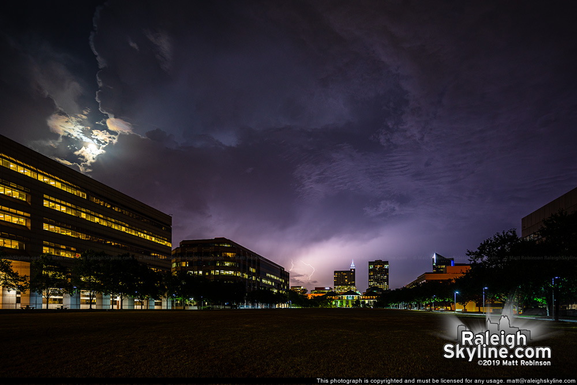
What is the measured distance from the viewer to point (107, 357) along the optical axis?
12125 mm

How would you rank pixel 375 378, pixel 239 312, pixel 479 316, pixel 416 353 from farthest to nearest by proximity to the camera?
pixel 239 312, pixel 479 316, pixel 416 353, pixel 375 378

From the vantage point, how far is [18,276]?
7125 centimetres

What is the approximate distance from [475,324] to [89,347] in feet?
91.7

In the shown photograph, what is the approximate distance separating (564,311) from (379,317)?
46376 millimetres

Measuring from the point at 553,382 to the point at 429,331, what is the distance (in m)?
15.5

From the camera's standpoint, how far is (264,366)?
10891 mm

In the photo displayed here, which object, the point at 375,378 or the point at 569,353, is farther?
the point at 569,353

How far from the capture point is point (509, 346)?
44.3ft

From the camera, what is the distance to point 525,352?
13008 millimetres

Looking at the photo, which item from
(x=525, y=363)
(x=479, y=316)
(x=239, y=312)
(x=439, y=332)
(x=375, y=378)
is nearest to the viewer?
(x=375, y=378)

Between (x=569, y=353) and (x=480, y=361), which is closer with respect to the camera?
(x=480, y=361)

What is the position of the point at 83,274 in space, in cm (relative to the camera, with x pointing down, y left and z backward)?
(1712, 4259, -7875)

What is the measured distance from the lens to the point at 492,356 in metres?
12.4

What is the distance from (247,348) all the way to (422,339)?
30.8 feet

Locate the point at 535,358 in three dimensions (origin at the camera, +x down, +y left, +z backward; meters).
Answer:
(5.50, -8.15, -12.49)

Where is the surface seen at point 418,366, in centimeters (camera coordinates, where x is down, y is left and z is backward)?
(508, -379, -1102)

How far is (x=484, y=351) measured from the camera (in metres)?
12.6

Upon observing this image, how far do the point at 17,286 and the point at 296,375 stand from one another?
8271 cm

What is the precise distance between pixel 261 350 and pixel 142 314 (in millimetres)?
45400

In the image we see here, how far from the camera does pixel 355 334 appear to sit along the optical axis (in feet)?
71.6

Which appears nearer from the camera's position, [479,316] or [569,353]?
[569,353]

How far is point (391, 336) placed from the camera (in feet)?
67.5
